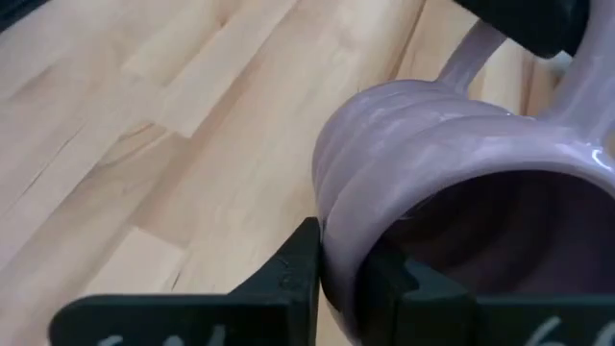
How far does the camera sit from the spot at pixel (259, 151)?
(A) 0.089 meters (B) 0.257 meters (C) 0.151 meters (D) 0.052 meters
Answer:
B
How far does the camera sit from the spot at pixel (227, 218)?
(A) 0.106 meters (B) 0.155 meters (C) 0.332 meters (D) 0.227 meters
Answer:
D
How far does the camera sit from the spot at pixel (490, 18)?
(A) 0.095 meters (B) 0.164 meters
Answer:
A
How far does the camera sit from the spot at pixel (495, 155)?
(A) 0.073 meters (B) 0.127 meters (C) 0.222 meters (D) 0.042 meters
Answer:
A
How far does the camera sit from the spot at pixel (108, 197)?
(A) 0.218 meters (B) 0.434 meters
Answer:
A
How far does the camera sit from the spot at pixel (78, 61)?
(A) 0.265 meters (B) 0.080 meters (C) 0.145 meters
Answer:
A
